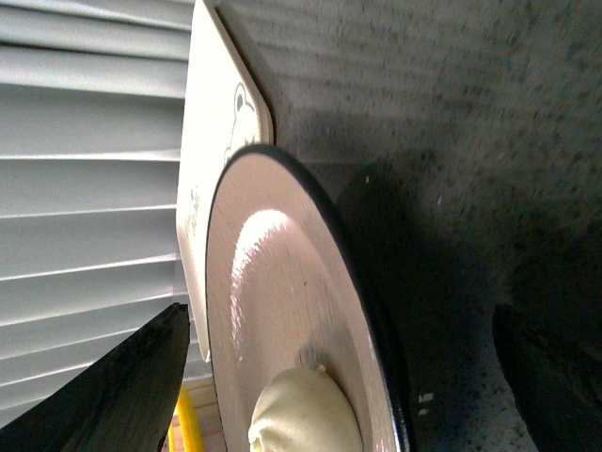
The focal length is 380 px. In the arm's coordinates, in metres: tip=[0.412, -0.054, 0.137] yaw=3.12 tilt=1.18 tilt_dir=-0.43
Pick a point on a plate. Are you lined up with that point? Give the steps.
Plate: pixel (292, 305)
Spot straight below the gripper: (359, 310)
Error right in the picture ≈ -0.101 m
Error up in the picture ≈ -0.036 m
Picture right, in the arm's axes = (cos(yaw), sin(yaw)) = (cos(3.12), sin(3.12)) = (-1.000, 0.022)
Picture up, in the arm's axes = (-sin(yaw), cos(yaw)) = (-0.022, -1.000)
Move = error right * picture right + error up * picture up = -0.101 * (-1.000, 0.022) + (-0.036) * (-0.022, -1.000) = (0.102, 0.034) m
Goal = tip + move = (0.412, -0.054) + (0.102, 0.034) = (0.514, -0.020) m
Distance to move = sqrt(0.102^2 + 0.034^2) = 0.108 m
Lined up (within 0.02 m)? 0.108 >= 0.02, so no
